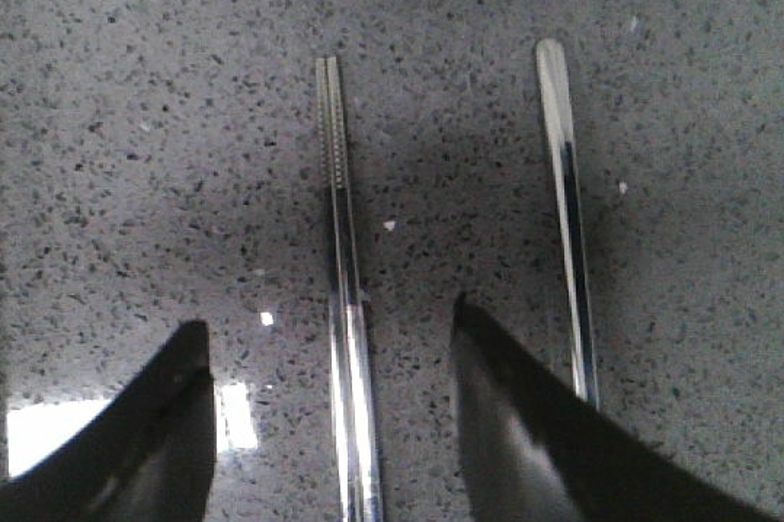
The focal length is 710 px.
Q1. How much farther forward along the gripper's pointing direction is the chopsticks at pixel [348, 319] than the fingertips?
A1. 8.4 cm

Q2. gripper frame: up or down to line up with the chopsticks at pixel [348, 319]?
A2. down

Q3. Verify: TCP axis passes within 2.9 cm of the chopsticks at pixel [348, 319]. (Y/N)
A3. N

